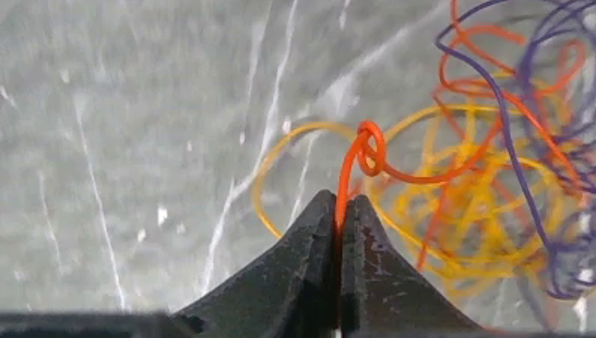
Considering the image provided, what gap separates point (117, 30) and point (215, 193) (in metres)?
0.081

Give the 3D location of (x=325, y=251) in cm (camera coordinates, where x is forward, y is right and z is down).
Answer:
(10.8, 0.5, 1.3)

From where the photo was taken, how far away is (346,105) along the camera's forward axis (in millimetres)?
284

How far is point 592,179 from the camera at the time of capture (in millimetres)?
287

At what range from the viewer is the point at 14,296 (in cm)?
30.6

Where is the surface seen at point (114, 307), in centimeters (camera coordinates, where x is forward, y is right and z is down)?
(30.6, -8.1, 6.1)

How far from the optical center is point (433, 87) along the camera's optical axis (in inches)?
11.05

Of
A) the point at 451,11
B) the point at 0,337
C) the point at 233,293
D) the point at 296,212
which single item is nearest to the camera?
the point at 0,337

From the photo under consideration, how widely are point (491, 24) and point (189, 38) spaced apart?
0.429 feet

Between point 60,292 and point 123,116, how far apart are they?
85mm

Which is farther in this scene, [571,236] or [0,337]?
[571,236]

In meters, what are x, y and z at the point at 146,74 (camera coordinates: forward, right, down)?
(0.284, -0.064, -0.041)

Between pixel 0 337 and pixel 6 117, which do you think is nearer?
pixel 0 337

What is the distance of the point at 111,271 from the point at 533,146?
7.76 inches

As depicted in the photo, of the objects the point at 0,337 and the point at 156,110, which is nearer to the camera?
the point at 0,337

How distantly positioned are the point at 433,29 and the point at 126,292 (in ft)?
0.589

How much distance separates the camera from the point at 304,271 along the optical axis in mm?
96

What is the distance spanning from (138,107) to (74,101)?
27 mm

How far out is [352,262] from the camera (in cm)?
9.9

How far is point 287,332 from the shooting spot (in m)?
0.072

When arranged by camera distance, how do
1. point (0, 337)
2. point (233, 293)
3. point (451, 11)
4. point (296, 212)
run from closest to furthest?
point (0, 337), point (233, 293), point (451, 11), point (296, 212)

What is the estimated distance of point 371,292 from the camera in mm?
87

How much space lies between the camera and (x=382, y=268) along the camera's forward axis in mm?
97
